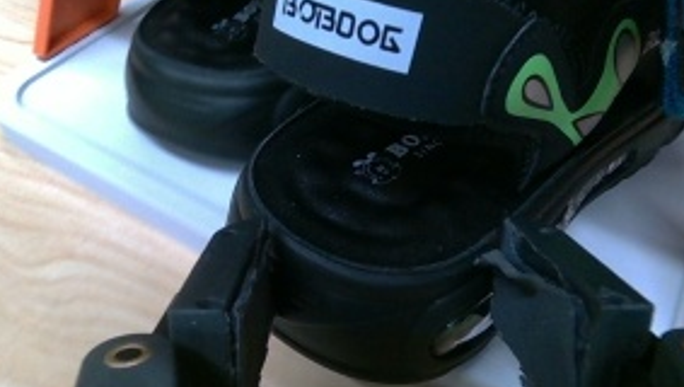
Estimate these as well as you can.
Does the spot at pixel x=88, y=148 or the sandal near x=433, y=172 sit farther from the camera? Reply in plain English.
Seen from the camera, of the spot at pixel x=88, y=148 and the sandal near x=433, y=172 the further one is the spot at pixel x=88, y=148.

The spot at pixel x=363, y=151 to the sandal near x=433, y=172, how far, in cm? Reply in plain English.
The spot at pixel x=363, y=151 and the sandal near x=433, y=172 sit about 1.7 cm from each other.

What's the z-distance of the spot at pixel x=80, y=296 from the camera, in cm? Reply in plain English.
Seen from the camera, the spot at pixel x=80, y=296 lies at a depth of 14.9 cm.

Estimate the distance between the camera and the spot at pixel x=363, y=151. (Unit: cm) Reply in plain English.
The spot at pixel x=363, y=151 is at a depth of 11.7 cm.

Distance from the spot at pixel x=407, y=221 to the spot at pixel x=80, y=296, in cm? Reply in plain English.
The vector from the spot at pixel x=80, y=296 to the spot at pixel x=407, y=221 has a length of 10.4 cm.

the depth at the spot at pixel x=583, y=228, in cm? Reply in plain English.
The range from the camera to the spot at pixel x=583, y=228 is 15.0 cm.

Measure the straight-line distance from the spot at pixel x=489, y=383 to the spot at pixel x=88, y=148. (Unit: cm) Reply in plain English.
The 3D distance between the spot at pixel x=489, y=383 and the spot at pixel x=88, y=148 comes to 14.4 cm.

